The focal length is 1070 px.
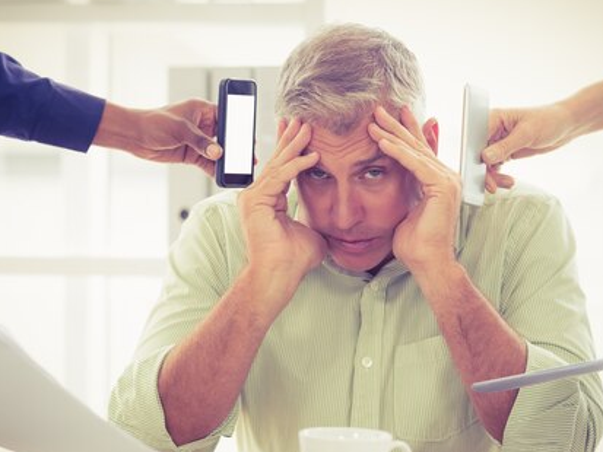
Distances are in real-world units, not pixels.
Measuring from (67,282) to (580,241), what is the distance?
1.43 meters

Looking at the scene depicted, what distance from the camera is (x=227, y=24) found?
2.90 meters

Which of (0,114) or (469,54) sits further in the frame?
(469,54)

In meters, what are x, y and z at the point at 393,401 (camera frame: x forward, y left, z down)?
(1.62, -0.14, 0.27)

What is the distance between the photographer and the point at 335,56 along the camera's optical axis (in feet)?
5.44

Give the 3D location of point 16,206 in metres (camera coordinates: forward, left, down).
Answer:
(3.08, 0.82, -0.06)

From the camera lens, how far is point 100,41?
3.07 metres

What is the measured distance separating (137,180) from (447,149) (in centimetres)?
87

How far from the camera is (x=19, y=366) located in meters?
0.87

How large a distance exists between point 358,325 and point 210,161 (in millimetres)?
401

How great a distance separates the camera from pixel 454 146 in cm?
286

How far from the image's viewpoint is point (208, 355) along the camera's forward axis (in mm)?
1541

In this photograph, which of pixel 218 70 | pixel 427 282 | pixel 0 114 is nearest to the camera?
pixel 427 282

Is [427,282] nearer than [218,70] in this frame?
Yes

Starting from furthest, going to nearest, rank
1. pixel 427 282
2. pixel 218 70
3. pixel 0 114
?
pixel 218 70
pixel 0 114
pixel 427 282

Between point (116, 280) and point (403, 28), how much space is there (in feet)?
3.56

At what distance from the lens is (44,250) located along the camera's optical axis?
121 inches

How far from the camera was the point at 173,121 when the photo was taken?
186 centimetres

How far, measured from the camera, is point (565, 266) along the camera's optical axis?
1.66 m

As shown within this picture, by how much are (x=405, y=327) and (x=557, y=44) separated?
4.74ft

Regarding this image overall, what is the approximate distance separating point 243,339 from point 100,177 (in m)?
1.61

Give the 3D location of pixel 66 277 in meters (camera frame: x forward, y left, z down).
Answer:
(3.05, 0.67, 0.15)

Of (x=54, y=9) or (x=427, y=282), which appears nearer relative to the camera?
(x=427, y=282)
